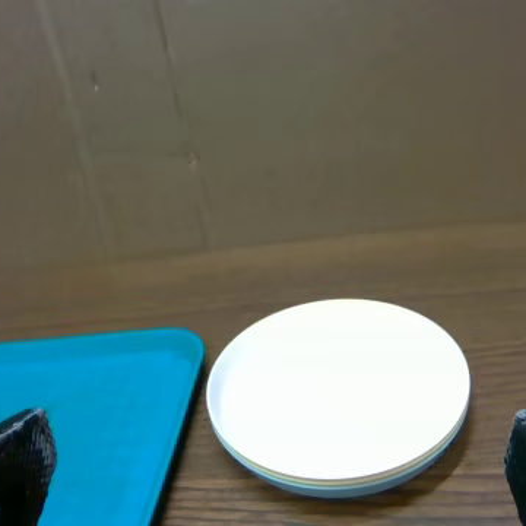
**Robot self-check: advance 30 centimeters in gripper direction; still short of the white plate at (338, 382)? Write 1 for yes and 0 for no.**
0

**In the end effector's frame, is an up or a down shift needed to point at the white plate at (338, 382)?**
Down

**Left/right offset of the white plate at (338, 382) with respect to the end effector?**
Right by 4.4 centimeters

